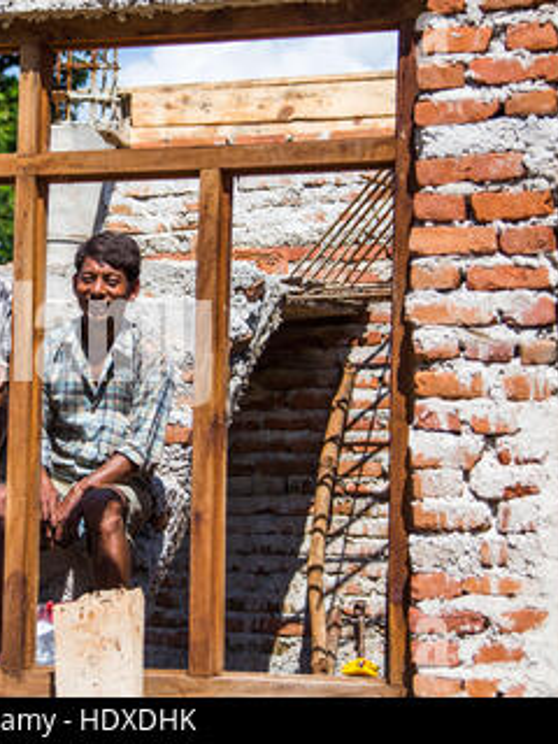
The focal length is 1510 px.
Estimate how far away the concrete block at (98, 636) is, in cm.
376.0
